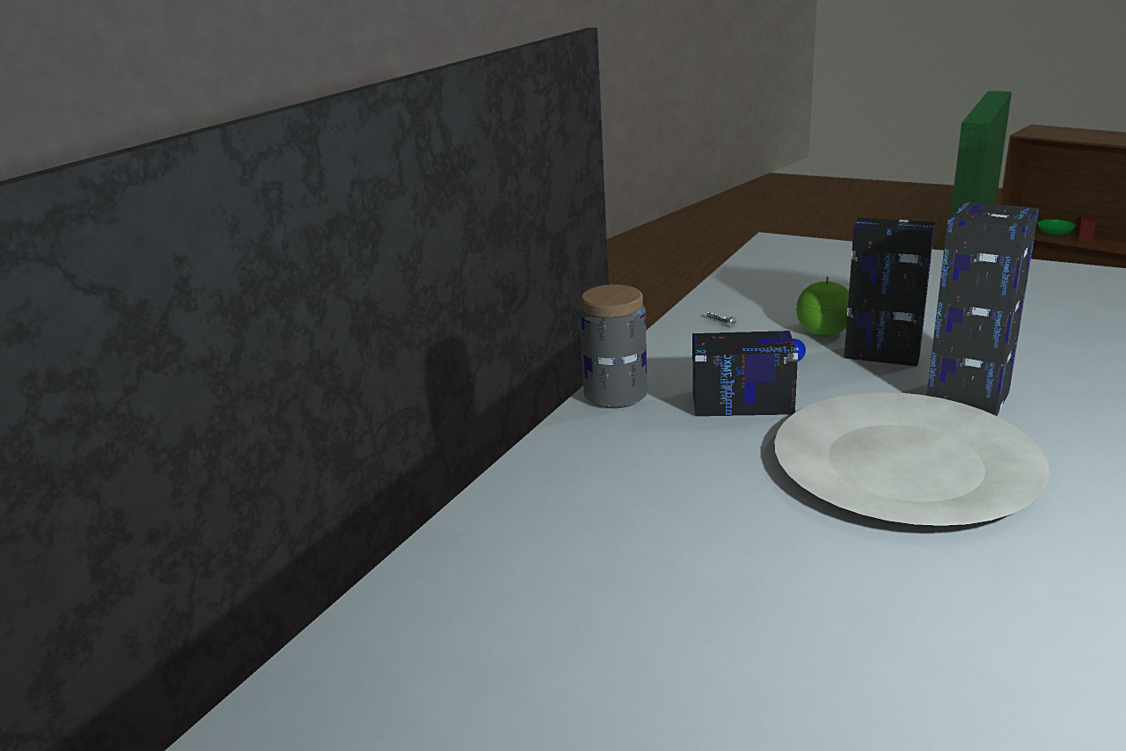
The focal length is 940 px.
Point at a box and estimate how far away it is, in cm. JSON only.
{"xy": [888, 290], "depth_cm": 115.1}
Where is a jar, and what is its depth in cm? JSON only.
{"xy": [613, 346], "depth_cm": 108.5}
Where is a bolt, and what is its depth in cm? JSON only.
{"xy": [728, 321], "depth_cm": 131.5}
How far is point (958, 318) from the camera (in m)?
1.022
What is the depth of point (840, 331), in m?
1.264
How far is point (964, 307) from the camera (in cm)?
101.3
